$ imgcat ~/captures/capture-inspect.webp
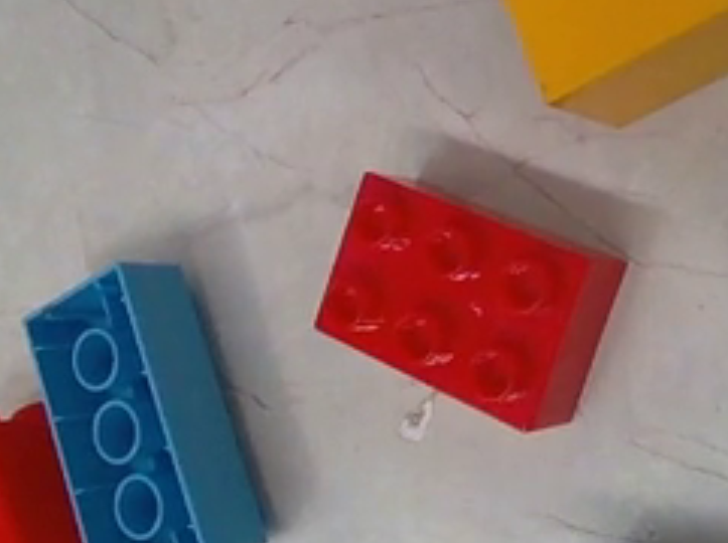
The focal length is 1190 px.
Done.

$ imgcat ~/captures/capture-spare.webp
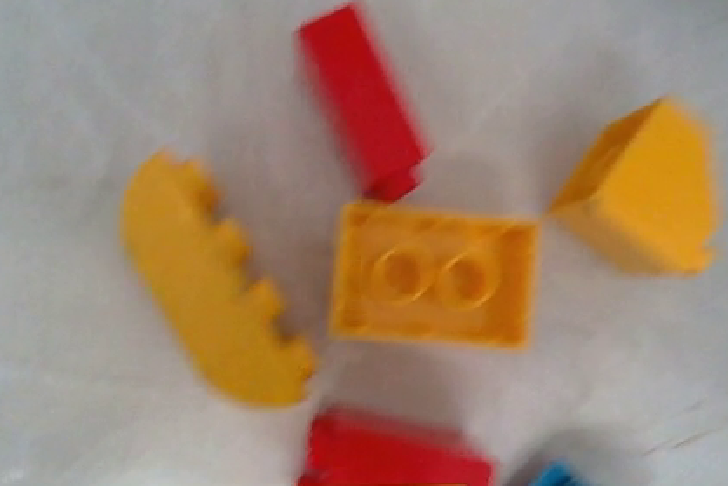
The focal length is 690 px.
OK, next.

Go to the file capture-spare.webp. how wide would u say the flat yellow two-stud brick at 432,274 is 3.0 centimetres
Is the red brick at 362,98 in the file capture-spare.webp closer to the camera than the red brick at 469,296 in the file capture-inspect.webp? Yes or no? Yes
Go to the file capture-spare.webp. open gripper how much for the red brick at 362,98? 1.7 centimetres
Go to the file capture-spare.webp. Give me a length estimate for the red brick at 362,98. 4.3 centimetres
